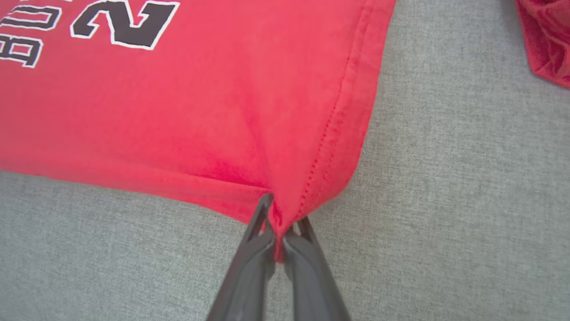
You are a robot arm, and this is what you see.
what's the gap in depth from the spot at 371,181 to the spot at 466,11
Report lengths in centimetres. Round it. Digits only. 2
Camera-to-spot at 536,42 range (centimetres)? Round it. Digits only. 13
Range to the spot at 504,106 (centimetres)? Round it. Digits only. 13
Estimate depth: the spot at 393,72. Report lengths in centimetres. Round it. Digits only. 14
How far does the camera sit from the spot at 133,224 (centimetres)? Round it. Digits only. 14
camera to the spot at 185,186 distance pls
Report lengths in centimetres. Round it. Digits only. 14
